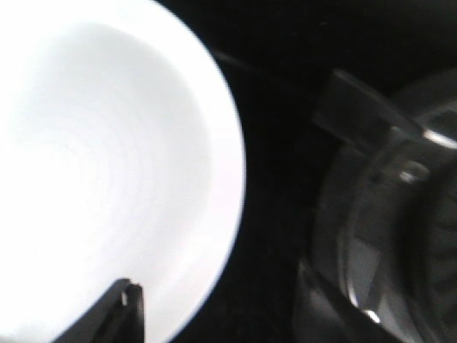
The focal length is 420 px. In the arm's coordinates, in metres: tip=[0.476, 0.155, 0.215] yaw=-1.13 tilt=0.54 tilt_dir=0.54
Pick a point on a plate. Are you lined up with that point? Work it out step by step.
Plate: at (65, 184)
Where the gripper would land: (229, 291)
Offset right in the image ≈ -0.078 m
Offset up in the image ≈ 0.052 m
Image right, in the arm's axes = (cos(yaw), sin(yaw)) = (cos(-1.13), sin(-1.13)) = (0.427, -0.904)
Image up, in the arm's axes = (-sin(yaw), cos(yaw)) = (0.904, 0.427)
Move = offset right × image right + offset up × image up = -0.078 × (0.427, -0.904) + 0.052 × (0.904, 0.427) = (0.014, 0.093) m
Target = tip + move = (0.476, 0.155) + (0.014, 0.093) = (0.490, 0.248) m
Length of the move = √(0.014² + 0.093²) = 0.094 m
Lined up (within 0.02 m)? 0.094 ≥ 0.02, so no
